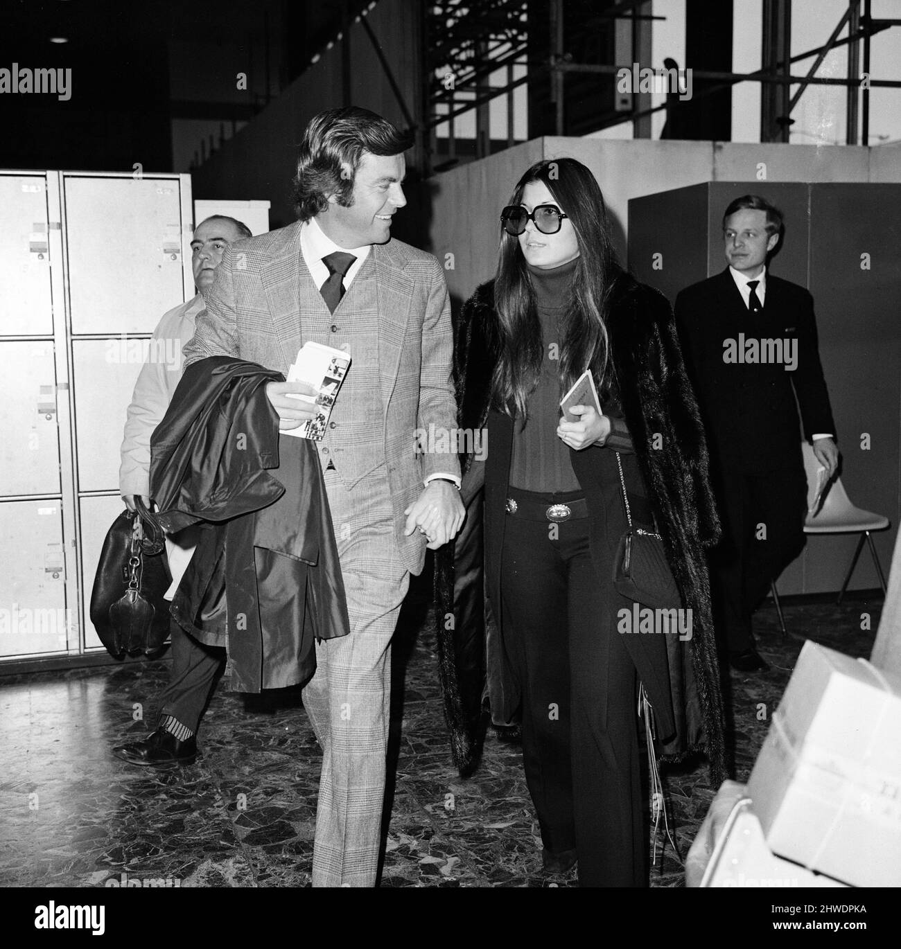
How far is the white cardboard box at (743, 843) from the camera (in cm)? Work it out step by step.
Opposite edges: (686, 885), (844, 884)
True span ≈ 26.4 cm
Span in the image = √((844 − 686)² + (885 − 884)²) = 158 px
Focal length ≈ 1080 px
Distance = focal length × true span / span in the image = 1080 × 26.4 / 158 = 180.5 cm
